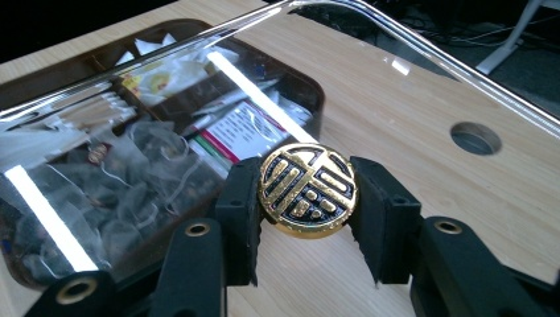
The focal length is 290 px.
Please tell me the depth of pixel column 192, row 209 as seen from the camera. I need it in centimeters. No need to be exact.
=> about 18 cm
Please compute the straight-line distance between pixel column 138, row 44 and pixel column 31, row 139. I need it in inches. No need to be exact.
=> about 6 in
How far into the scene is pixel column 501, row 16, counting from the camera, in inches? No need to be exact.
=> about 67 in
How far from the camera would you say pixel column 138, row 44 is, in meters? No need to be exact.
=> about 0.34 m
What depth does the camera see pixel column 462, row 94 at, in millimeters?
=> about 349 mm
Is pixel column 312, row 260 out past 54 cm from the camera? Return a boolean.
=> false
